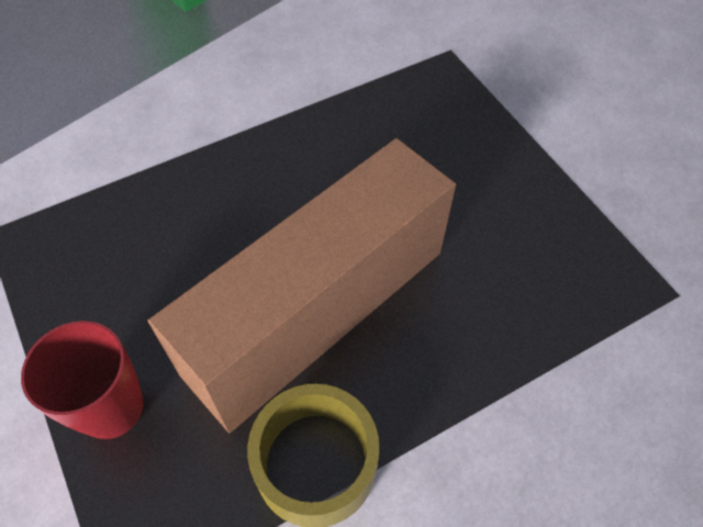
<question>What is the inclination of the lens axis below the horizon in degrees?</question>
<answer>58</answer>
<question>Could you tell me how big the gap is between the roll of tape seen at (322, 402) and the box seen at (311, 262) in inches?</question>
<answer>0.7</answer>
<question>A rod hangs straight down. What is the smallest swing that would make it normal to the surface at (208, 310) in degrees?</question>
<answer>0</answer>
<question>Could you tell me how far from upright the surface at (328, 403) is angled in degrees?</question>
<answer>0</answer>
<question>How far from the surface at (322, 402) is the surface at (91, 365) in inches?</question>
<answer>7.3</answer>
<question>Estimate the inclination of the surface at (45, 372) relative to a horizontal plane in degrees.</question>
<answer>85</answer>
